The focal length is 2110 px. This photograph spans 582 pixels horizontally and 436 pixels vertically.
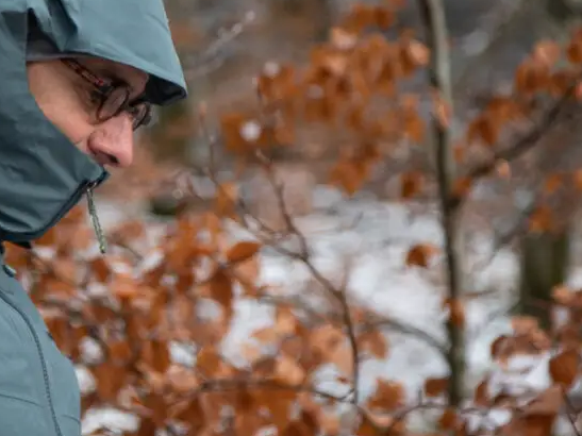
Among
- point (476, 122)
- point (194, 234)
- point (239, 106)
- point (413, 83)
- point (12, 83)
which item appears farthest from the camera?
point (239, 106)

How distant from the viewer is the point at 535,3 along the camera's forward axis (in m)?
11.8

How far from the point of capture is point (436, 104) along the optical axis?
6578mm

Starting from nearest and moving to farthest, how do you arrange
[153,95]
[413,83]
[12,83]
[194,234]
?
1. [12,83]
2. [153,95]
3. [194,234]
4. [413,83]

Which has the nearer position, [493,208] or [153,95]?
[153,95]

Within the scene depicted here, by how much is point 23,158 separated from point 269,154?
393 centimetres

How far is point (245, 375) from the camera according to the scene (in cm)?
601

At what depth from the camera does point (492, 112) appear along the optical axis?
22.3 ft

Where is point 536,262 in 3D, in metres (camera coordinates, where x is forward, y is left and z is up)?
(13.96, -1.61, -0.29)

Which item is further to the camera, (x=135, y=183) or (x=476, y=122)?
(x=135, y=183)

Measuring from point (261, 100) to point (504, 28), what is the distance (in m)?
4.13

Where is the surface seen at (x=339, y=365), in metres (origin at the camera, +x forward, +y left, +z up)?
(6.54, -0.15, -0.45)

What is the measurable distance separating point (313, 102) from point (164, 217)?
17608 mm

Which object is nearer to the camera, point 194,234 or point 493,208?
point 194,234

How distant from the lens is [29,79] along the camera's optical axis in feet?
10.7

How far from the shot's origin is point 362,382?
1300 cm

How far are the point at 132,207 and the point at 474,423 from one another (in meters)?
13.9

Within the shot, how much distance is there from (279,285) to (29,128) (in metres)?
2.67

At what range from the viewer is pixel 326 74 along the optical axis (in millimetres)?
6471

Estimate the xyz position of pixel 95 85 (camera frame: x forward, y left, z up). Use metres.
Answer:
(3.35, 0.31, 0.21)

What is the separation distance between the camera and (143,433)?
19.3 ft

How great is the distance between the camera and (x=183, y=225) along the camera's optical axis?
5.80m

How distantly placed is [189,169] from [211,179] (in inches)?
44.2
